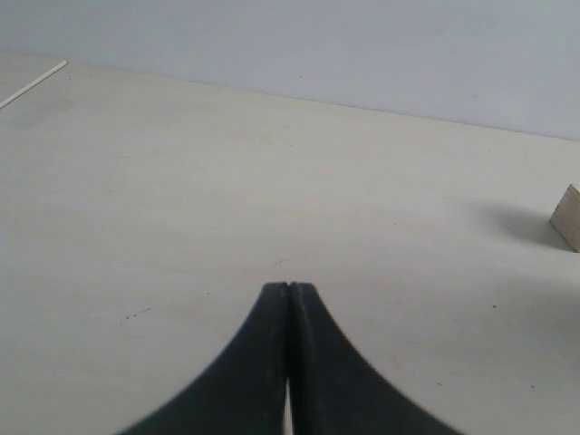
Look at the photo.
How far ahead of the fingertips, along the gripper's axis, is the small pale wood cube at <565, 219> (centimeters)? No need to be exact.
33 cm
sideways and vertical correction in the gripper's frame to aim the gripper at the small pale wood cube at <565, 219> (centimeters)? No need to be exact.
right: 28 cm, down: 11 cm
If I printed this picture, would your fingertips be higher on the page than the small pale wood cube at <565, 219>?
no
